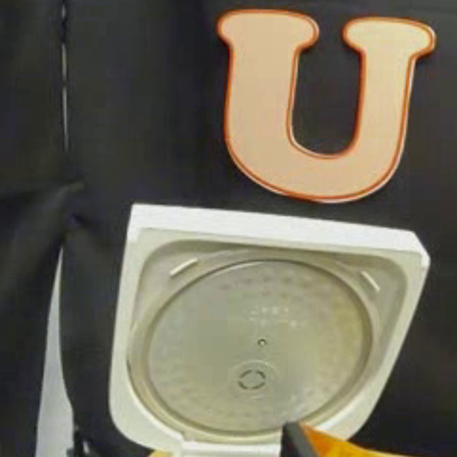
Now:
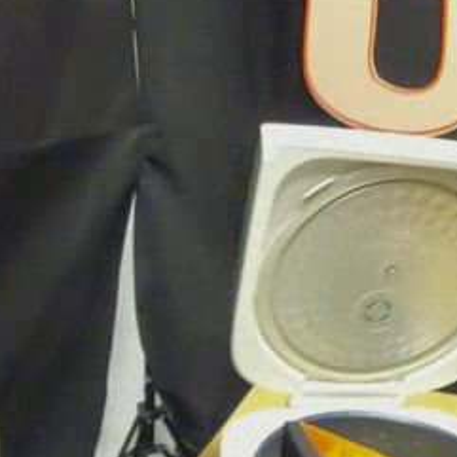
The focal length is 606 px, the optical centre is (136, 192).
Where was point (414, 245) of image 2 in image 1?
[284, 320]
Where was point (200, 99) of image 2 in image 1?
[127, 158]
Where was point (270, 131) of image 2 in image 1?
[138, 213]
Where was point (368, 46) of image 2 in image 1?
[287, 111]
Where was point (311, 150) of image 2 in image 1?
[174, 232]
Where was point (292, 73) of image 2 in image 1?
[214, 136]
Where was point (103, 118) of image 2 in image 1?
[29, 177]
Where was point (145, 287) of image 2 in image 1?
[70, 339]
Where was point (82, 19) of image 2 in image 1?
[9, 79]
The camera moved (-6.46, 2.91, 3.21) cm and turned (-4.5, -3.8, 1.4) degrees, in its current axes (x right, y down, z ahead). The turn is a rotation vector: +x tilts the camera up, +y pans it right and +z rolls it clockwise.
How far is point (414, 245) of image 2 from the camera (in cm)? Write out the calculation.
Match in image 1: (284, 320)
Lens distortion: too large to triangulate
Depth by eye ~ 44.3 cm
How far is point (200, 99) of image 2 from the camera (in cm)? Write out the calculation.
Match in image 1: (127, 158)
Lens distortion: too large to triangulate
Depth by eye ~ 107.5 cm
